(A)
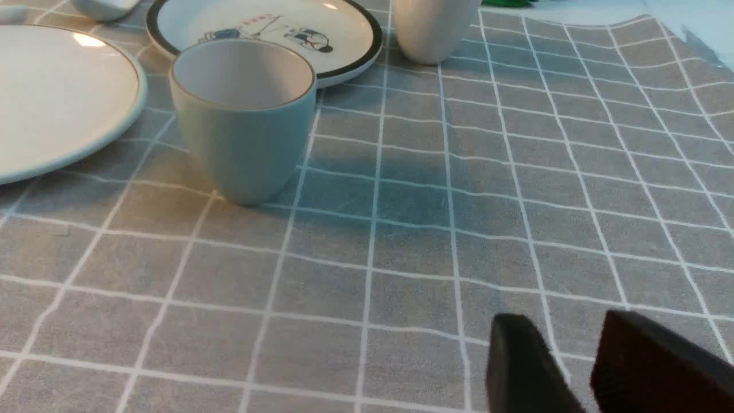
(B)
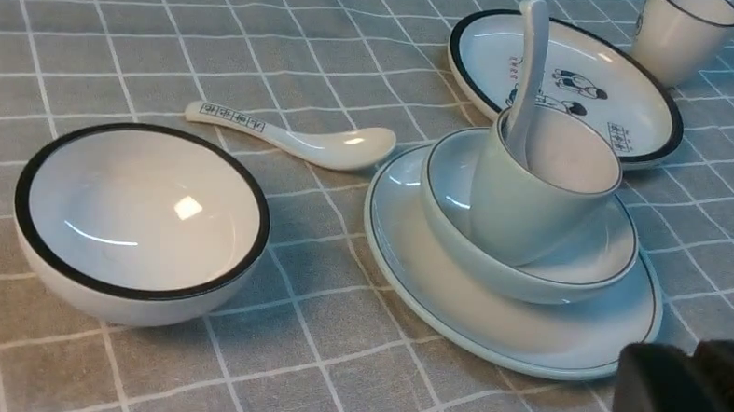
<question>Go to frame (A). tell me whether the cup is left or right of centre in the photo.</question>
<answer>left</answer>
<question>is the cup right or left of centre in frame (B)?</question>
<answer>right</answer>
